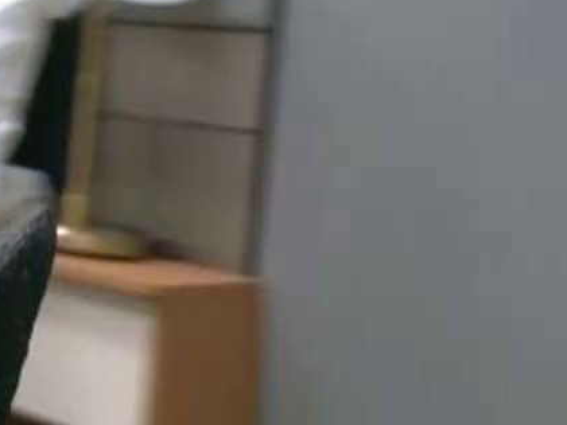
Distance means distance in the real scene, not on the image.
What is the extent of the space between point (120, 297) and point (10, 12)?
19.44 inches

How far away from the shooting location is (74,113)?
1.072 m

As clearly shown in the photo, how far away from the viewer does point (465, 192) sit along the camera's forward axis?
0.886 m

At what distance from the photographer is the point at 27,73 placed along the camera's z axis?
1085 mm

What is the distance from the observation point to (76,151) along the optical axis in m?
1.037

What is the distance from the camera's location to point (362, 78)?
3.041 ft

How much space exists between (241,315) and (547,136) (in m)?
0.467

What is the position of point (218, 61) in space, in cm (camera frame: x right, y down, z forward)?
(-10.0, -17.5, 100.6)

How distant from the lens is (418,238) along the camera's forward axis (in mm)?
911

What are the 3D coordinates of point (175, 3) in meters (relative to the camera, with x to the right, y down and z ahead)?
(-0.170, -0.247, 1.025)

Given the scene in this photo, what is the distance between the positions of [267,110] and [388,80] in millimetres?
187

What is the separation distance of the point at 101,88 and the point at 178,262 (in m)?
0.263

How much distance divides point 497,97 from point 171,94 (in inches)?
19.50

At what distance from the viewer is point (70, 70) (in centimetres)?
108.3

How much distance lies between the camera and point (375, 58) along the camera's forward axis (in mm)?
920

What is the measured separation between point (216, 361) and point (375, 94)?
0.362m

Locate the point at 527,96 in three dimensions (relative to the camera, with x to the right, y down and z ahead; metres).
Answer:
(0.319, -0.115, 0.850)

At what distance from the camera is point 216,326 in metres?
0.917
